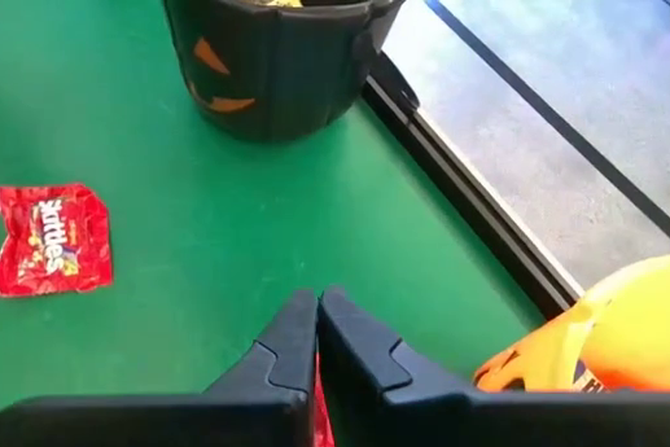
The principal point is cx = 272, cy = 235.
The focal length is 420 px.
Locate the glossy red candy packet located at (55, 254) in 3D relative to the camera. Output x, y, z in m, where the axes are x right, y down, z forward.
-0.152, 0.015, 0.285
